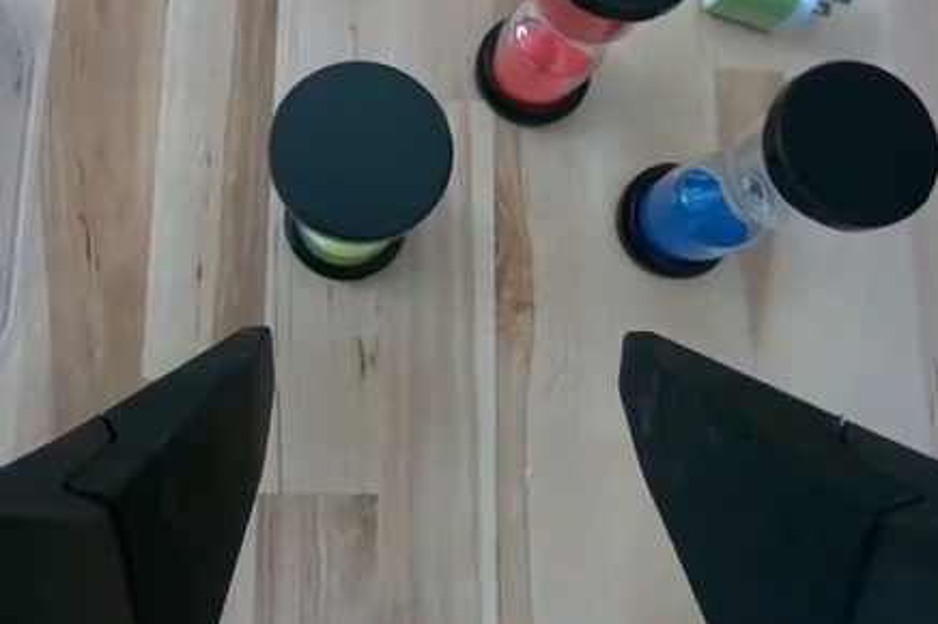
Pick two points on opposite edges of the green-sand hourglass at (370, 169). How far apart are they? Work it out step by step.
Physical size ≈ 4.5 cm
Endpoints: (269, 169), (450, 169)
Size in pixels = 450 - 269 = 181 px
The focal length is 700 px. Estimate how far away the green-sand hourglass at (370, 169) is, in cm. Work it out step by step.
Depth = focal length · physical size / size in pixels = 700 · 4.5 / 181 = 17.4 cm
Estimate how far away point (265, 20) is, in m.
0.280
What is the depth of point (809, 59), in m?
0.296
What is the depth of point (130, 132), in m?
0.270
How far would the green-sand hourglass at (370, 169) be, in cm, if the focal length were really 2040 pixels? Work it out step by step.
Depth = focal length · physical size / size in pixels = 2040 · 4.5 / 181 = 50.7 cm
